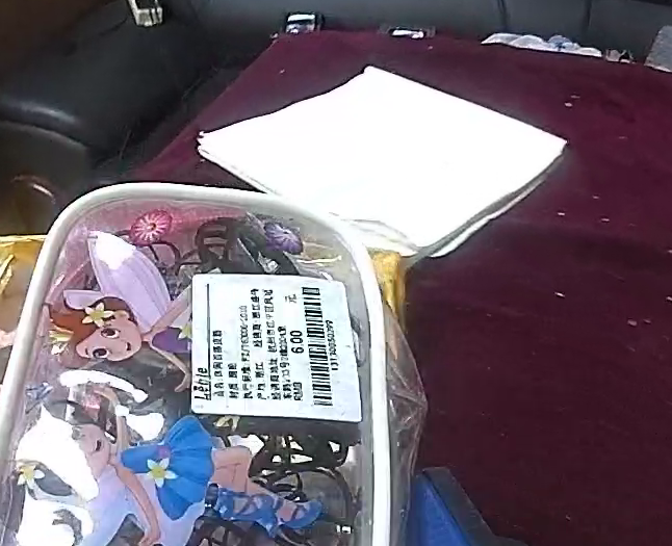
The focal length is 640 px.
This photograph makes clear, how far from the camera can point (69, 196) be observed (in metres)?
1.185

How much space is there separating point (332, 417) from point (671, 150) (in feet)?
1.354

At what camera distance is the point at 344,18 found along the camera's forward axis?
1269 mm

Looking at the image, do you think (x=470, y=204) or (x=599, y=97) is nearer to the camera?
(x=470, y=204)

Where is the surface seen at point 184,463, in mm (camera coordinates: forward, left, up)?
(96, 23, -30)

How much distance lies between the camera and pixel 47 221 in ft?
4.126

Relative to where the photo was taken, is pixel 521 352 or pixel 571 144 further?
pixel 571 144

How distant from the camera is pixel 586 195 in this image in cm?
38.7

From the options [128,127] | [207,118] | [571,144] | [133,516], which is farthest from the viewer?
[128,127]

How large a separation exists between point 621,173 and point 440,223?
0.146 m

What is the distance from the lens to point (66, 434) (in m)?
0.095

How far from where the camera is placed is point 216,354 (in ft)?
0.357

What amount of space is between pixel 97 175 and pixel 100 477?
113.3 cm

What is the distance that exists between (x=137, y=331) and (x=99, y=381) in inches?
0.47

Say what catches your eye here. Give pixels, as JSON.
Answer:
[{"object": "clear pouch", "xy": [186, 429]}]

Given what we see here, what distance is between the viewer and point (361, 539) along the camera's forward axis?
0.316 ft

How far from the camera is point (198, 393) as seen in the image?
0.339 ft

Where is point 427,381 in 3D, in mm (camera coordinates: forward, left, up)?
(297, -44, -50)
